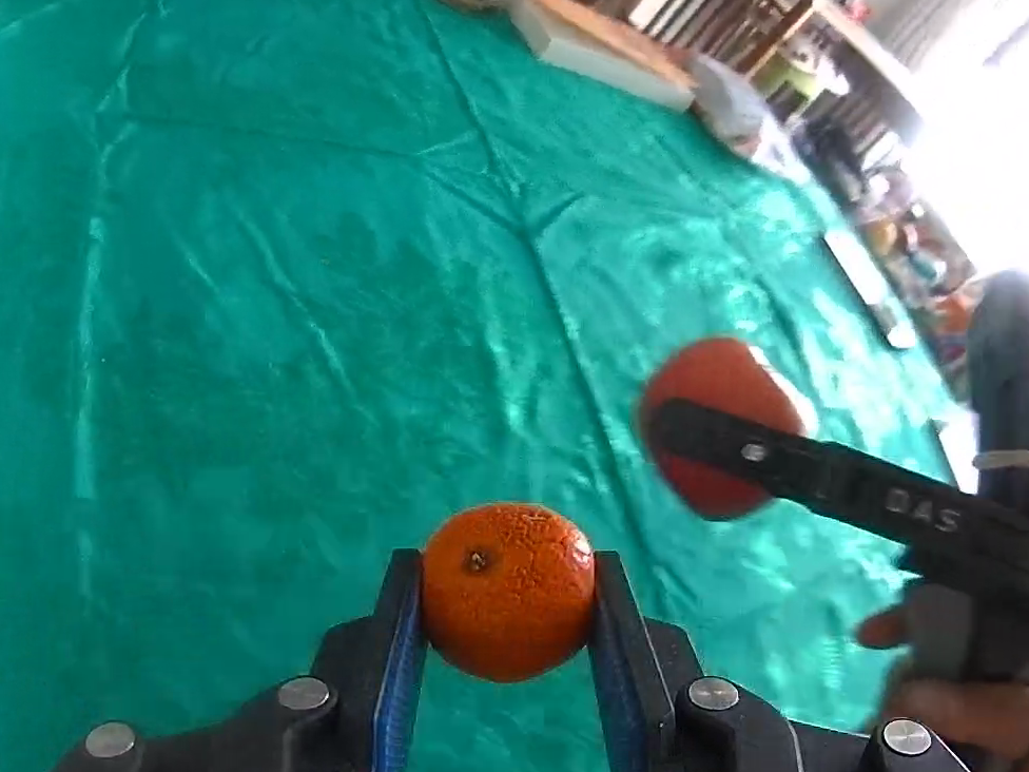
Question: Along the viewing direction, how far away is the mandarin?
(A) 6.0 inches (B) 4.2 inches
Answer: (B)

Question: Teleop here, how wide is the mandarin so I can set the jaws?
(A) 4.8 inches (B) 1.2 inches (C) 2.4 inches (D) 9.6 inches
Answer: (B)

